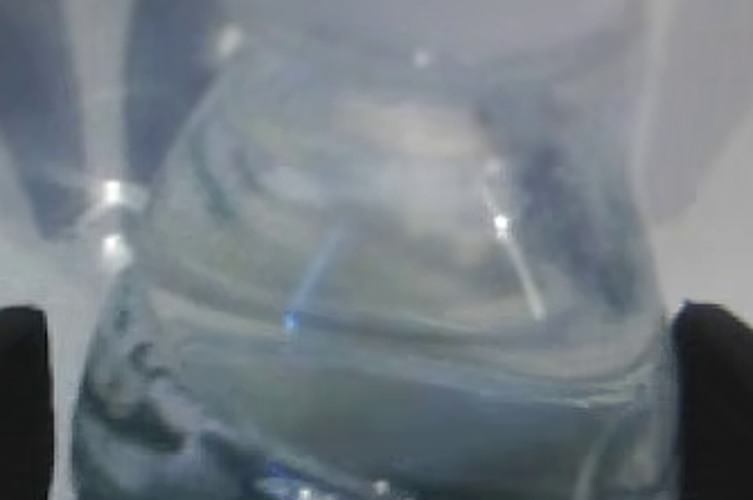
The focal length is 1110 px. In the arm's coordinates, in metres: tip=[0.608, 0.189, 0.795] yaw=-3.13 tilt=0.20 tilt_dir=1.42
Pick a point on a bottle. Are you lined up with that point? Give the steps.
Bottle: at (404, 338)
Where the gripper would land: (360, 318)
Error right in the image: about 0.005 m
Error up in the image: about -0.003 m
Image right, in the arm's axes = (cos(yaw), sin(yaw)) = (cos(-3.13), sin(-3.13)) = (-1.000, -0.012)
Image up, in the arm's axes = (-sin(yaw), cos(yaw)) = (0.012, -1.000)
Move = error right * image right + error up * image up = 0.005 * (-1.000, -0.012) + (-0.003) * (0.012, -1.000) = (-0.005, 0.003) m
New position = tip + move = (0.608, 0.189) + (-0.005, 0.003) = (0.603, 0.192) m
Length of the move = sqrt((-0.005)^2 + 0.003^2) = 0.006 m
Lined up (within 0.02 m)? 0.006 < 0.02, so yes
